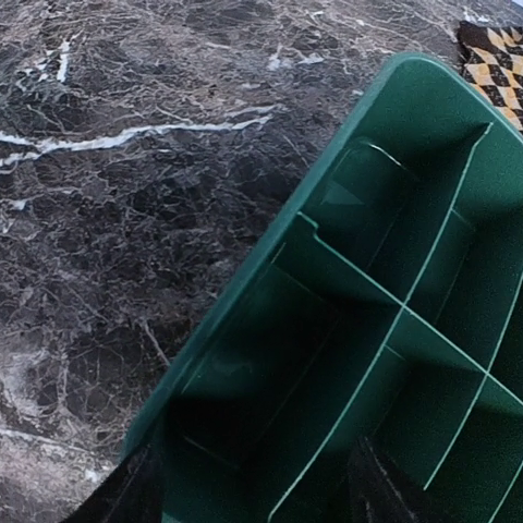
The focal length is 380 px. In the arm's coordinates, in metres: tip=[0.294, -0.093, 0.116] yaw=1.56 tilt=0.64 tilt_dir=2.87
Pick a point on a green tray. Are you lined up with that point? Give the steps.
Green tray: pixel (451, 348)
Where the gripper would land if lowered vertically: (217, 399)
Gap right in the image ≈ 0.098 m
Gap up in the image ≈ 0.023 m
Image right, in the arm's axes = (cos(yaw), sin(yaw)) = (cos(1.56), sin(1.56)) = (0.011, 1.000)
Image up, in the arm's axes = (-sin(yaw), cos(yaw)) = (-1.000, 0.011)
Move = gap right × image right + gap up × image up = 0.098 × (0.011, 1.000) + 0.023 × (-1.000, 0.011) = (-0.022, 0.098) m
New position = tip + move = (0.294, -0.093) + (-0.022, 0.098) = (0.272, 0.005) m
Length of the move = √((-0.022)² + 0.098²) = 0.100 m
Lined up (within 0.02 m)? 0.100 ≥ 0.02, so no
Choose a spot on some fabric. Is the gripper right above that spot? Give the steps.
Fabric: pixel (505, 57)
Where the gripper would land if lowered vertically: (217, 399)
Gap right in the image ≈ 0.275 m
Gap up in the image ≈ 0.284 m
Image right, in the arm's axes = (cos(yaw), sin(yaw)) = (cos(1.56), sin(1.56)) = (0.011, 1.000)
Image up, in the arm's axes = (-sin(yaw), cos(yaw)) = (-1.000, 0.011)
Move = gap right × image right + gap up × image up = 0.275 × (0.011, 1.000) + 0.284 × (-1.000, 0.011) = (-0.281, 0.278) m
New position = tip + move = (0.294, -0.093) + (-0.281, 0.278) = (0.013, 0.185) m
Length of the move = √((-0.281)² + 0.278²) = 0.395 m
Lined up (within 0.02 m)? 0.395 ≥ 0.02, so no
